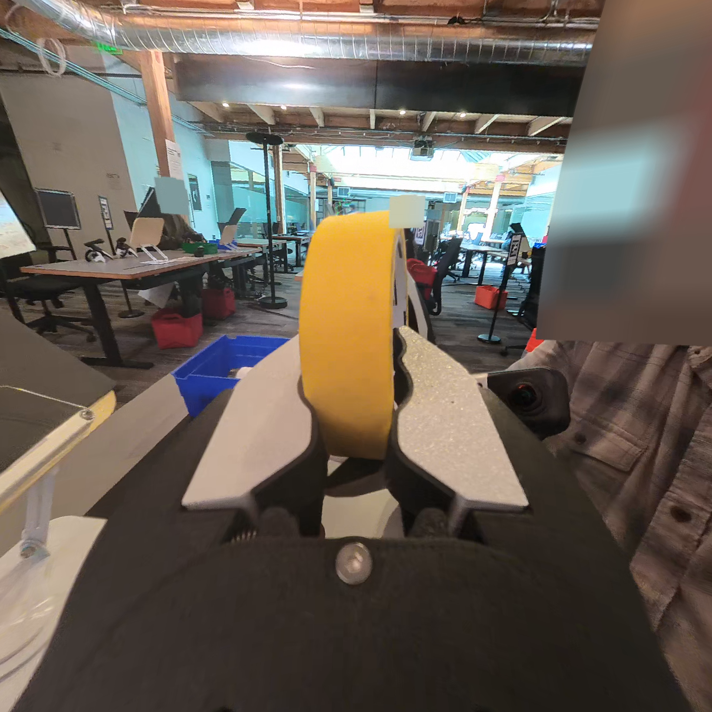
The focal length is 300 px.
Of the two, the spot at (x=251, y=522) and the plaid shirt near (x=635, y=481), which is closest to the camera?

Looking at the spot at (x=251, y=522) and the plaid shirt near (x=635, y=481), what sits nearer the lens is the spot at (x=251, y=522).

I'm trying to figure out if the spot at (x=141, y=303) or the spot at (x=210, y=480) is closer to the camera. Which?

Between the spot at (x=141, y=303) and the spot at (x=210, y=480), the one that comes first in depth is the spot at (x=210, y=480).

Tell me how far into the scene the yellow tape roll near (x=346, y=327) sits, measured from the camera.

The distance between the camera and the yellow tape roll near (x=346, y=327) comes out to 8.0 cm.

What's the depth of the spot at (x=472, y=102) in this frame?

The distance between the lens and the spot at (x=472, y=102) is 352.9 cm.

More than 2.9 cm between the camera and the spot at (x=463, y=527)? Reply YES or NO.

YES

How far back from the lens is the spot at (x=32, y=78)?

Seen from the camera, the spot at (x=32, y=78) lies at a depth of 472.2 cm.

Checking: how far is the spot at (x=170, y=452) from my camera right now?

Relative to the camera, the spot at (x=170, y=452) sits at a depth of 7.3 cm.

